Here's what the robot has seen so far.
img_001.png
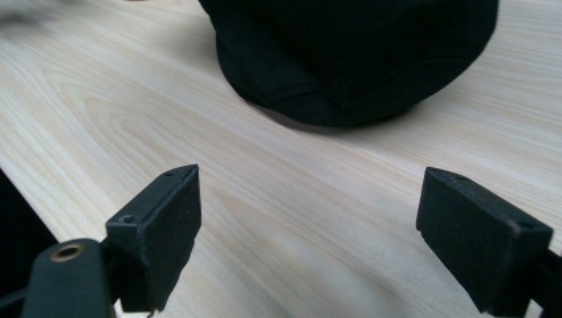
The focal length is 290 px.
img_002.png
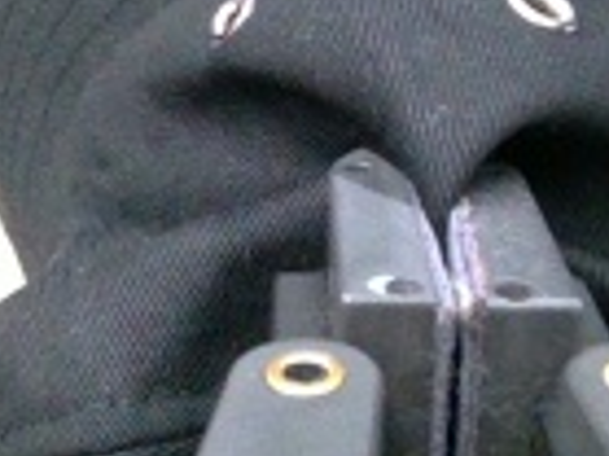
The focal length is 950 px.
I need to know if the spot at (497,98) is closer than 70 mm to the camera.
no

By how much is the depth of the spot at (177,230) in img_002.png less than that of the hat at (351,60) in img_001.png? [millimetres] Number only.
27

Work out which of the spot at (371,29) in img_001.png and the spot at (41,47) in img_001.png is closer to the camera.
spot at (371,29) in img_001.png

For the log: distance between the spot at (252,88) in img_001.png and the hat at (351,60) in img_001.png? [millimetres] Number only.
67

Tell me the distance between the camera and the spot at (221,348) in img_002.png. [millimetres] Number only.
102

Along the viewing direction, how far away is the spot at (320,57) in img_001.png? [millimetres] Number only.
140

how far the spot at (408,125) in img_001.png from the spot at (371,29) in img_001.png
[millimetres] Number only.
72

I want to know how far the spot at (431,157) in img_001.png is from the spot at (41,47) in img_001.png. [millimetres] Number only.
378

